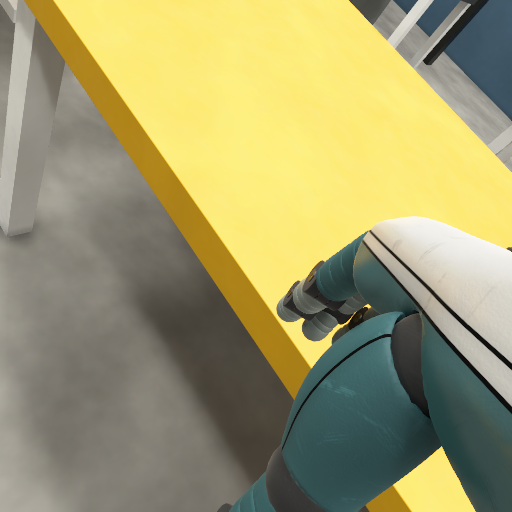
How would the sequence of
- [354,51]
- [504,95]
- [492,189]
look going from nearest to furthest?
[492,189] < [354,51] < [504,95]

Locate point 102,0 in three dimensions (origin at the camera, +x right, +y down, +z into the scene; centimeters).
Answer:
(-25.0, -41.6, 69.4)

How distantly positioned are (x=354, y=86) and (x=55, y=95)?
0.679 m

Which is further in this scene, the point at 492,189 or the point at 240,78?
the point at 492,189

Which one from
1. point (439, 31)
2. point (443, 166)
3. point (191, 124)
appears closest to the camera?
point (191, 124)

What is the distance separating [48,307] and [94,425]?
1.125 ft

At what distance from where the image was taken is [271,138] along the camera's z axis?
2.336 ft

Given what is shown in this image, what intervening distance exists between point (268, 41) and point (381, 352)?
0.970 metres

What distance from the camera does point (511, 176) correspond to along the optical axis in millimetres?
1233

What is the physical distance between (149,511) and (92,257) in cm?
72.0

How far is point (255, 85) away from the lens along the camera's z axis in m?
0.787

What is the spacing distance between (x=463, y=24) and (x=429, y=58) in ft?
1.349

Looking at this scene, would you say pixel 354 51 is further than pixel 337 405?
Yes

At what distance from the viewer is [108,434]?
41.87 inches

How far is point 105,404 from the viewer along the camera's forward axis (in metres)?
1.099

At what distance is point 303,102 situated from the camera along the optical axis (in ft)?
2.770

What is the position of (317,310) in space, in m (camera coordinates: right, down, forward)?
(0.027, 0.024, 0.190)

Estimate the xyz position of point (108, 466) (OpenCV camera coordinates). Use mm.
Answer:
(-355, 506, 1025)

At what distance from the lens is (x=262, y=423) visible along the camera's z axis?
128.5 centimetres

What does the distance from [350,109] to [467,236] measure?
35.67 inches

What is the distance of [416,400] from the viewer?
8.2cm

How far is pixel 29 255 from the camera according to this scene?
1.221m

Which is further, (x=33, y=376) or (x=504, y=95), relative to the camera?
(x=504, y=95)
